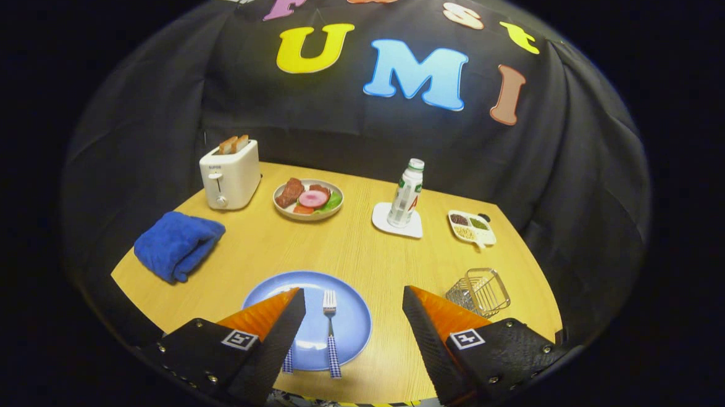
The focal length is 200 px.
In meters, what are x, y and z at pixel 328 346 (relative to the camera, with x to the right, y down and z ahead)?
(-0.044, 0.222, 0.204)

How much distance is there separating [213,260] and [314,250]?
0.22 metres

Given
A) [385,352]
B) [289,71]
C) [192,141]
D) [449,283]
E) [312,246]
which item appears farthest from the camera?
[192,141]

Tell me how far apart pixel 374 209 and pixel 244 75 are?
859 mm

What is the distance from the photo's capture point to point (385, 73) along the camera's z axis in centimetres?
54.6

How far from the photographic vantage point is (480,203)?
0.75 meters

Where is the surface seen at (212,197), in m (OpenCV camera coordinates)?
(-0.400, -0.023, 0.433)

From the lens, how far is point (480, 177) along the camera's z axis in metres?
0.69

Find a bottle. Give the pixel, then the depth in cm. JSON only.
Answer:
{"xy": [406, 193], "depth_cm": 47.4}

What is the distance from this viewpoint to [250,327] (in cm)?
7.5

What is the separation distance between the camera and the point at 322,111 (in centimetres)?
65.9

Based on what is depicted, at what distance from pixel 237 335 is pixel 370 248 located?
1.261 ft

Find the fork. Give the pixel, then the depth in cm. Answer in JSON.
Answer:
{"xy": [331, 333], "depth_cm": 22.7}

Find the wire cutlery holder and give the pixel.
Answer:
[480, 291]

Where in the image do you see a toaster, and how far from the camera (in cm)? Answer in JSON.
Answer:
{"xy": [230, 174], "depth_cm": 41.1}

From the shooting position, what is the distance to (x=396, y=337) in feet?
0.77

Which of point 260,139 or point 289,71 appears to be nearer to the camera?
point 289,71

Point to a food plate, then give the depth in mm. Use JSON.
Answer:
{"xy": [308, 198], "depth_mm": 539}

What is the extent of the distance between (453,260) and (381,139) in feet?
1.68

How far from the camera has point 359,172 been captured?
0.77m

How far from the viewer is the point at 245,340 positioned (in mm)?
57
